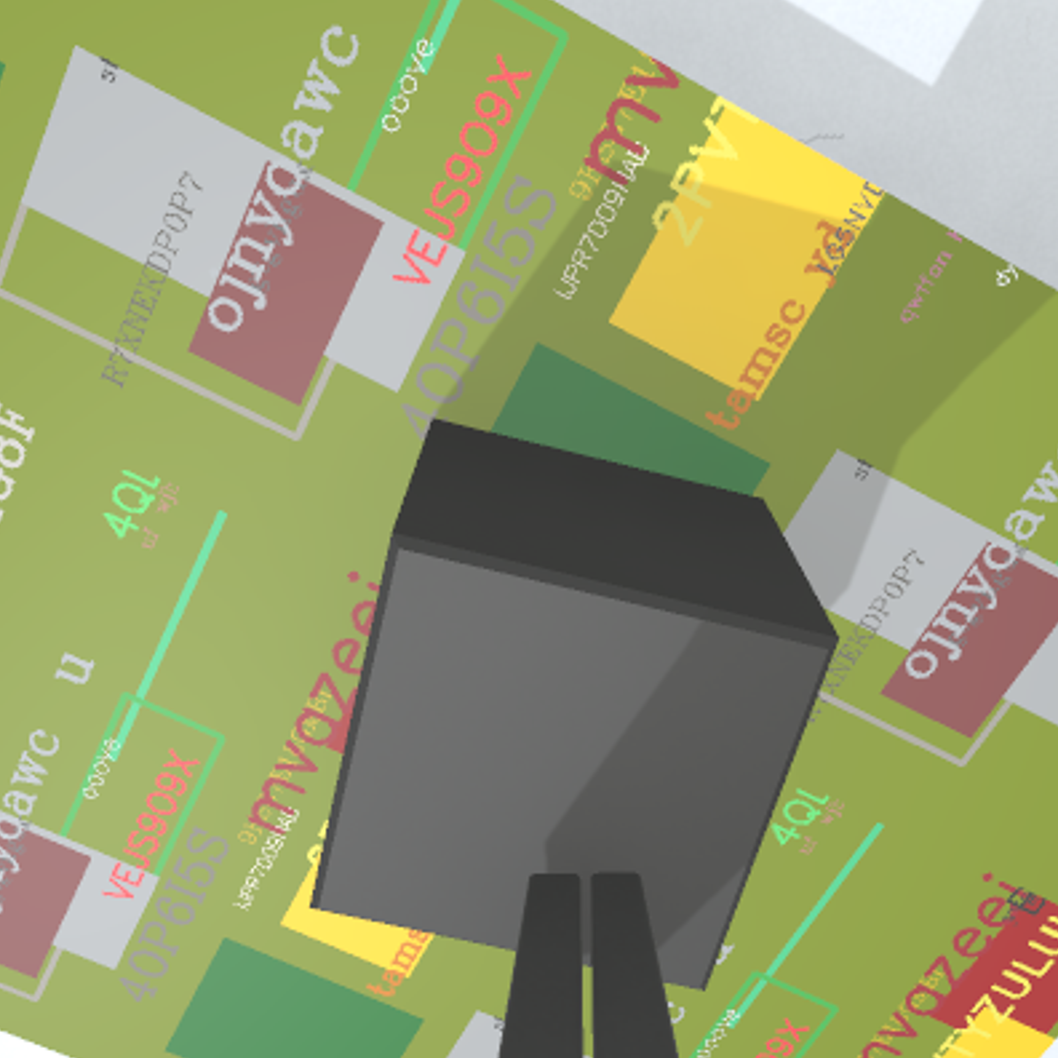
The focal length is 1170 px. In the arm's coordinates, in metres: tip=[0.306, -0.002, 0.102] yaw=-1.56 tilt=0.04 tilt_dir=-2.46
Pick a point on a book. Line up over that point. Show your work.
Book: pixel (185, 426)
Spot straight below the gripper: (585, 914)
Offset right in the picture ≈ -0.049 m
Offset up in the picture ≈ 0.042 m
Picture right, in the arm's axes = (cos(yaw), sin(yaw)) = (cos(-1.56), sin(-1.56)) = (0.011, -1.000)
Picture up, in the arm's axes = (-sin(yaw), cos(yaw)) = (1.000, 0.011)
Move = offset right × picture right + offset up × picture up = -0.049 × (0.011, -1.000) + 0.042 × (1.000, 0.011) = (0.041, 0.049) m
Target = tip + move = (0.306, -0.002) + (0.041, 0.049) = (0.347, 0.047) m
Length of the move = √(0.041² + 0.049²) = 0.064 m
Lined up before moving (within 0.02 m)? 0.064 ≥ 0.02, so no
